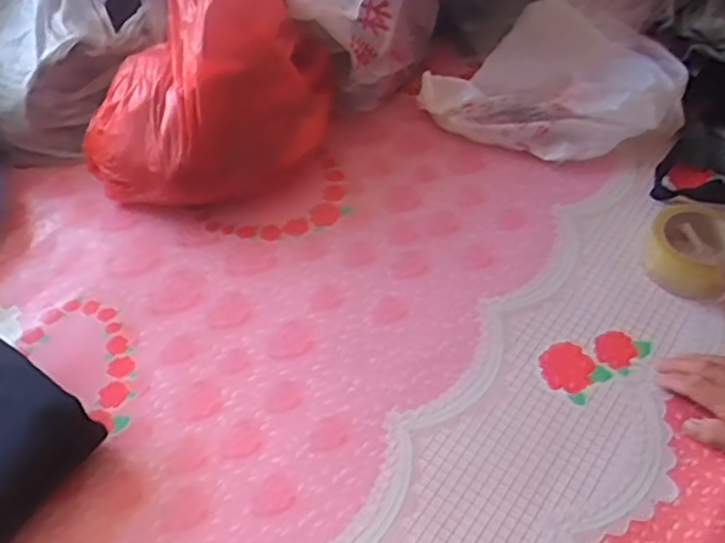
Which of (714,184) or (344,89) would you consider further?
(344,89)

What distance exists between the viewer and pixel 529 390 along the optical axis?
68.9 cm

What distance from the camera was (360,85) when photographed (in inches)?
36.55

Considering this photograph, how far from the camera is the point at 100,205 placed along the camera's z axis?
0.851 m

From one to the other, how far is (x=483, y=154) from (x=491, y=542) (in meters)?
0.487

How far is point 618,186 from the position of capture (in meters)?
0.857

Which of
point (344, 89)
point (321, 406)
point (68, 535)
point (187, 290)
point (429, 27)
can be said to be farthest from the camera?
point (429, 27)

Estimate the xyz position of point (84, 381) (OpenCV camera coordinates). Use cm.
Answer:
(-27.1, 10.8, 70.7)

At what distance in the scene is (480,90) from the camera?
0.902 meters

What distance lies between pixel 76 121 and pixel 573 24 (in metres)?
0.650

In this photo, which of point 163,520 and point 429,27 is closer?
point 163,520

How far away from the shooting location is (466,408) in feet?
2.213

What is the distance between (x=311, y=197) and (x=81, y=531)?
43.3 cm

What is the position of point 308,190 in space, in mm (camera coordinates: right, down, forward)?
(-64, -97, 861)

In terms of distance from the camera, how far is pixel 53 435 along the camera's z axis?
605 mm

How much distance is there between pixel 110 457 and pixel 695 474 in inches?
20.44

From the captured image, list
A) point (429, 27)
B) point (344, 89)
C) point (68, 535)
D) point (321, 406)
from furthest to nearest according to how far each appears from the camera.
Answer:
point (429, 27)
point (344, 89)
point (321, 406)
point (68, 535)

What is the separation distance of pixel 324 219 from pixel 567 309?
29.1 centimetres

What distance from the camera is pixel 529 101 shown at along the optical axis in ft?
3.010

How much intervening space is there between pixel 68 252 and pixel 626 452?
2.030 ft

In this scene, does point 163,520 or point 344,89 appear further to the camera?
point 344,89

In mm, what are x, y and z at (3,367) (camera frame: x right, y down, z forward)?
(-316, 84, 636)

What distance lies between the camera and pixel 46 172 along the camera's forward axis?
90.1 centimetres
